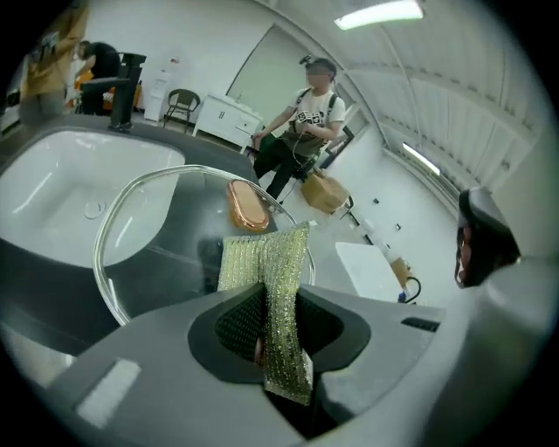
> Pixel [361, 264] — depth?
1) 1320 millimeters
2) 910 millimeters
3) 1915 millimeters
2)
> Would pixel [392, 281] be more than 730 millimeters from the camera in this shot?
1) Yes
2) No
1)
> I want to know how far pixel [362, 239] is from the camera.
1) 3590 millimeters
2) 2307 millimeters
1)
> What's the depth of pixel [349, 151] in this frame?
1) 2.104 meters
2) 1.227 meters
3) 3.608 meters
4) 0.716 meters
3)
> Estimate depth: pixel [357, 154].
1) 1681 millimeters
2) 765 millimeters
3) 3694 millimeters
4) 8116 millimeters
3)
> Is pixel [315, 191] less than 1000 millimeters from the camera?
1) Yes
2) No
2)
